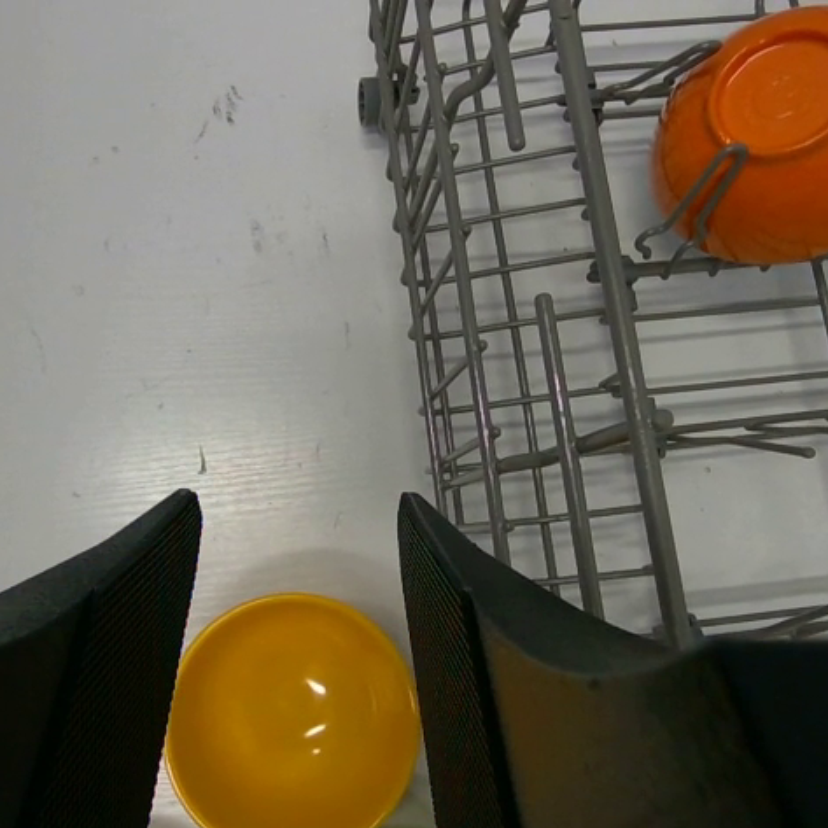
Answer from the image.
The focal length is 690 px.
The distance from the camera to the yellow bowl located at (291,718) is 33.0 cm.
The TCP must translate sideways to align with the yellow bowl located at (291,718), by 0.9 cm to the left.
